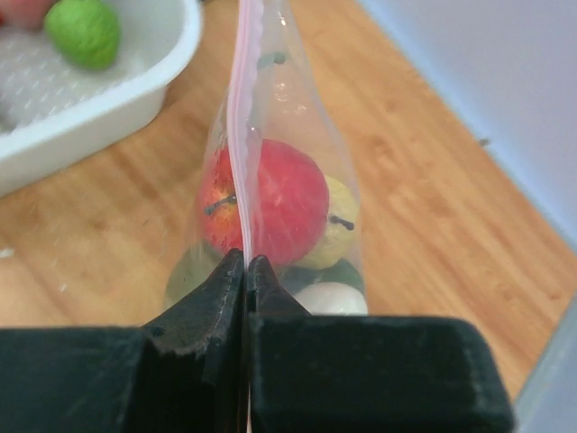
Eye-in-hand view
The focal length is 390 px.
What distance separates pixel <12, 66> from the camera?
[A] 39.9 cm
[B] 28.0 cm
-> A
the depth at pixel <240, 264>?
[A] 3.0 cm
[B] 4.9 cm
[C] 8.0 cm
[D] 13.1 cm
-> D
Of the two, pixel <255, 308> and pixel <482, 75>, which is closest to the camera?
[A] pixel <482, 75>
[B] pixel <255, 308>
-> B
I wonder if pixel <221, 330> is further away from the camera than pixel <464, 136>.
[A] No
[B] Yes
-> A
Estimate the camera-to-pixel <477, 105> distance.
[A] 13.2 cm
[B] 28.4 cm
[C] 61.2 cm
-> C
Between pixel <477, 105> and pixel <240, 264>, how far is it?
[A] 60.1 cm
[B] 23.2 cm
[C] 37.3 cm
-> A
